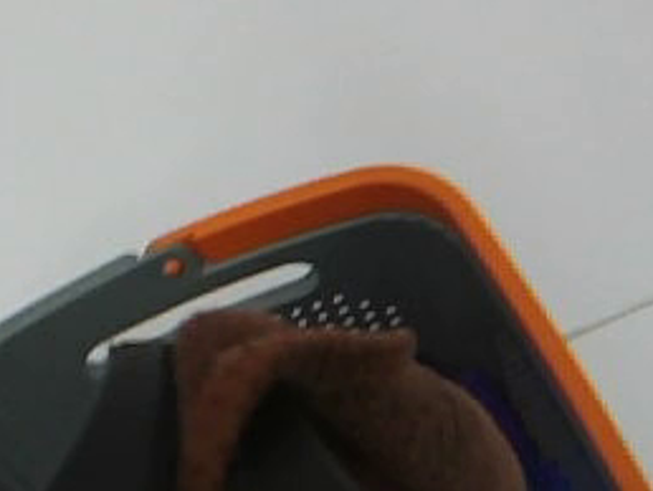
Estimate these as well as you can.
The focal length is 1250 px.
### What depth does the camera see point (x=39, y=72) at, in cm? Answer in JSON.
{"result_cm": 89.3}

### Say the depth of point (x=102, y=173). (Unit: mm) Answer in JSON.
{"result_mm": 826}

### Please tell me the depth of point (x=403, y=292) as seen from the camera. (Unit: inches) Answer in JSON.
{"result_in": 25.4}

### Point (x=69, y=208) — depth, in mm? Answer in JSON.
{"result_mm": 818}

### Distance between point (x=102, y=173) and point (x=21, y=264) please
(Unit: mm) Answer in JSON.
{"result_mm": 81}

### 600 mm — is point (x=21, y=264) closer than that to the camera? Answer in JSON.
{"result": false}

